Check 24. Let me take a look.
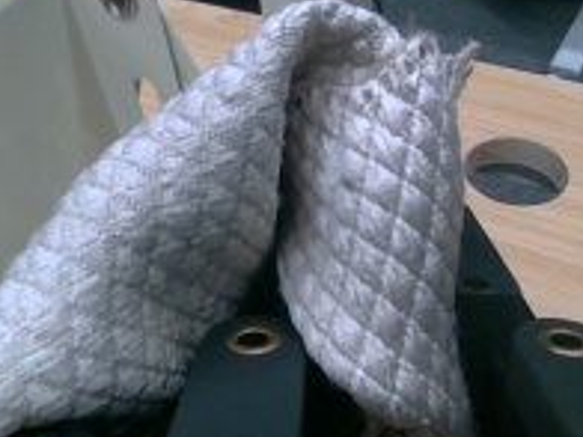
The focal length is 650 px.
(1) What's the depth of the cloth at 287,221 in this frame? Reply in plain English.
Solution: It's roughly 8.0 cm from the lens.
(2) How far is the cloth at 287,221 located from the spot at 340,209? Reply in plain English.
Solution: Close to 0.9 cm.
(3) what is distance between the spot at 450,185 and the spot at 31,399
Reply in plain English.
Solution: Best guess: 5.1 cm.
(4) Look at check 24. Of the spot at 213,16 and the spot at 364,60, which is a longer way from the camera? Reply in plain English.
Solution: The spot at 213,16 is deeper.
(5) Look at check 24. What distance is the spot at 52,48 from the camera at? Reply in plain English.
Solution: Somewhere near 15.4 cm.
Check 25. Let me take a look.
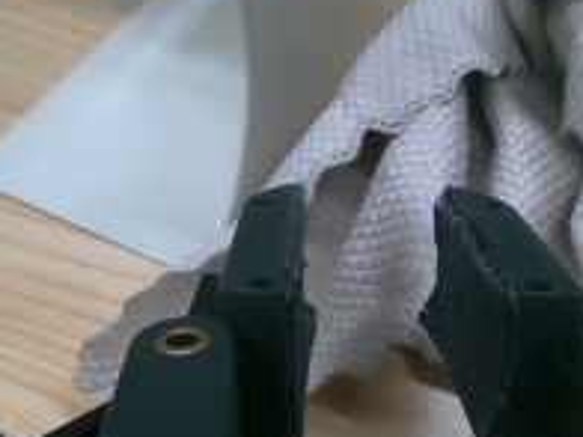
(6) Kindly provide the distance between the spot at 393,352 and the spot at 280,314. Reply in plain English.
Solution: I'd say 7.8 cm.
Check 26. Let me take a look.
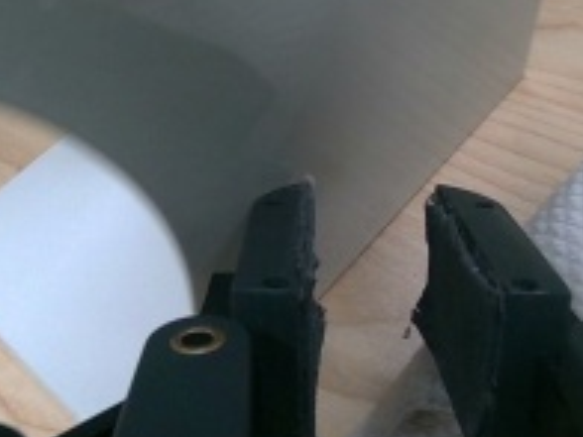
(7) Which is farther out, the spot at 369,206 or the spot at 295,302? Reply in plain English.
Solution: The farther one is the spot at 369,206.
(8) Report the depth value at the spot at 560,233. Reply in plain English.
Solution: That's 10.9 cm.
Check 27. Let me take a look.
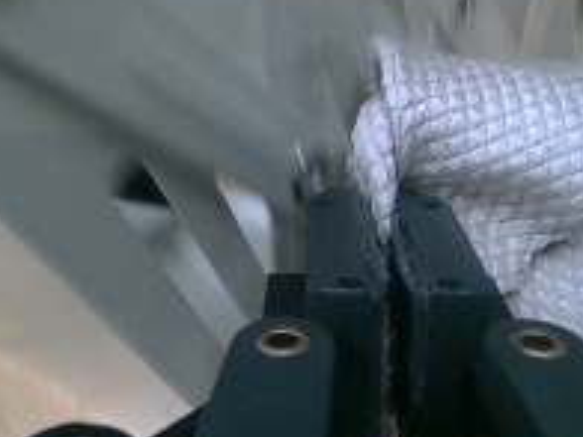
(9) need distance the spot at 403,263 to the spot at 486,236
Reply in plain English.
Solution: roughly 3.5 cm
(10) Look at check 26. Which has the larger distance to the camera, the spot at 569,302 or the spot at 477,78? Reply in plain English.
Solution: the spot at 477,78
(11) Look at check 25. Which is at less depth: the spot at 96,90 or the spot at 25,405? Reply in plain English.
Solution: The spot at 25,405 sits closer.
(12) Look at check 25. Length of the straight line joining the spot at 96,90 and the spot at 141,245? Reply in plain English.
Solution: Best guess: 6.8 cm.
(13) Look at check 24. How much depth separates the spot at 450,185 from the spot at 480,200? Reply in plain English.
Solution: by 22.4 cm
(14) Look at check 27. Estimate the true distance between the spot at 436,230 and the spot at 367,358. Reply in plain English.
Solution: About 2.3 cm, straight-line.
